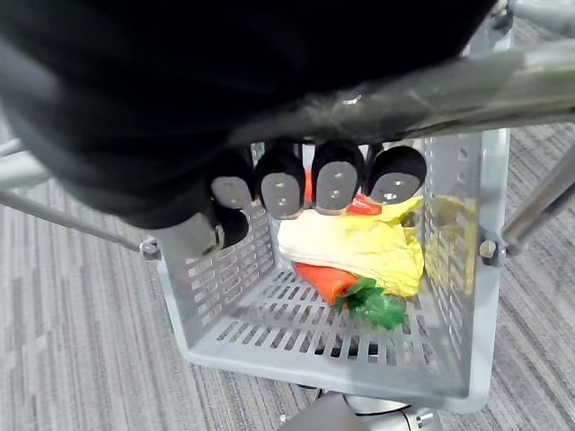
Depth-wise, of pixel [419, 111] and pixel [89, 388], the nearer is pixel [419, 111].
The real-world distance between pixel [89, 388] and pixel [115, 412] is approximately 10.2 cm.
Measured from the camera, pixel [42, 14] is 4.2 cm away.
